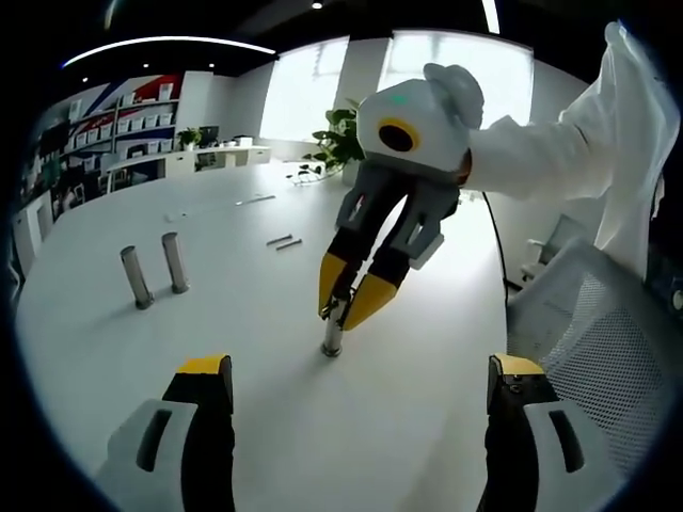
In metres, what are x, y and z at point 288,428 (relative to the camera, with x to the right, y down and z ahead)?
(-0.044, 0.111, 0.115)

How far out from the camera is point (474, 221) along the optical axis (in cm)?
79.9

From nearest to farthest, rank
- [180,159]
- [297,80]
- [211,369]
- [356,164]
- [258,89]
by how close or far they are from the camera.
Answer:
[211,369] < [356,164] < [180,159] < [297,80] < [258,89]

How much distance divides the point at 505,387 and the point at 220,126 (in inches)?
236.85

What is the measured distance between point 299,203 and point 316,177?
40.8 cm

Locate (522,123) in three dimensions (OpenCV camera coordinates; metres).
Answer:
(1.745, -1.444, 1.543)

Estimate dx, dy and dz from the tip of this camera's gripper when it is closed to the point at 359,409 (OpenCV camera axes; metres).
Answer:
(-0.001, 0.049, 0.024)

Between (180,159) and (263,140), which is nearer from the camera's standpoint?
(180,159)

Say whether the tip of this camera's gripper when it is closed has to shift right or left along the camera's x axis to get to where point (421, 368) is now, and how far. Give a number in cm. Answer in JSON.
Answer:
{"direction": "right", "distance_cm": 5.5}

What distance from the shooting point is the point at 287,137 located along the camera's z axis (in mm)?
3268

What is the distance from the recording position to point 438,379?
17.1 cm

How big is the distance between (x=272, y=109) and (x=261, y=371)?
443.1cm

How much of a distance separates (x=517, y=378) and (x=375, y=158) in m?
0.169

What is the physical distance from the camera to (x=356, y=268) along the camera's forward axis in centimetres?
16.7

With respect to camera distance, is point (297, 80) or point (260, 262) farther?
point (297, 80)

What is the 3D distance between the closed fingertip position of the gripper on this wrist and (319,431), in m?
0.061

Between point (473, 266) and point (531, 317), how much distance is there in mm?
177

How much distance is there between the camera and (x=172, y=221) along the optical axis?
334mm

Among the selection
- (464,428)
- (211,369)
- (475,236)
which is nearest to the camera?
(211,369)

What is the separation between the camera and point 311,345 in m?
0.184

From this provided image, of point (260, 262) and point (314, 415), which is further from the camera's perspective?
point (260, 262)

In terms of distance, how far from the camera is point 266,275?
0.845 ft

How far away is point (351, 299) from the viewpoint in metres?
0.159

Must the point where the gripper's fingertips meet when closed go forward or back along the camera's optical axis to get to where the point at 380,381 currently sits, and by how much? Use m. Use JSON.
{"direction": "forward", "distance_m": 0.048}

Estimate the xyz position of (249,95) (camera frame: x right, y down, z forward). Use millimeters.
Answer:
(-2208, -3439, 3367)

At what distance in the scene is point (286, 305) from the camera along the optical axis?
222mm

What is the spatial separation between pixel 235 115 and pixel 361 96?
327.9 centimetres
